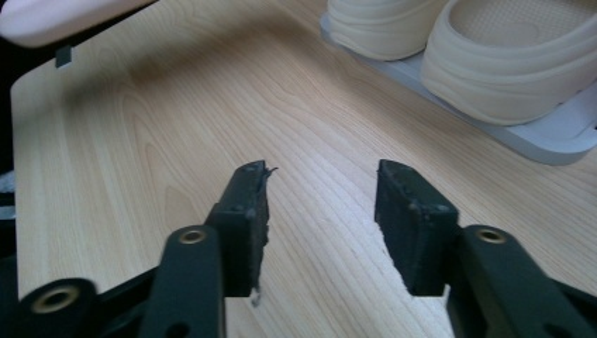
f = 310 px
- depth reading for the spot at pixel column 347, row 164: 0.217 m
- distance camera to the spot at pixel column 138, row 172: 0.258 m
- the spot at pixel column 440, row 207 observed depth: 0.073 m
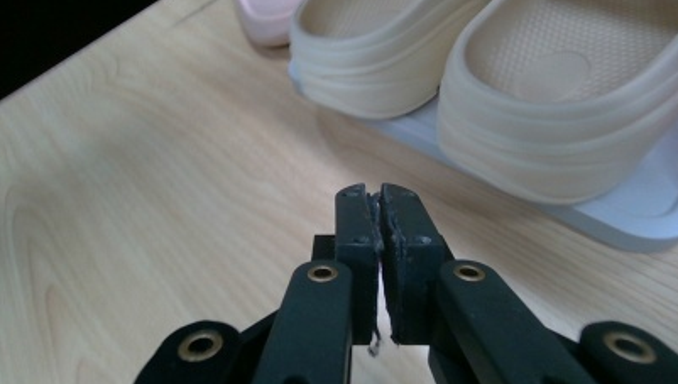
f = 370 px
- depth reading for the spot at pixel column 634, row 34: 0.163 m
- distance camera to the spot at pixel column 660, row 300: 0.138 m
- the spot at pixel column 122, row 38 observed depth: 0.379 m
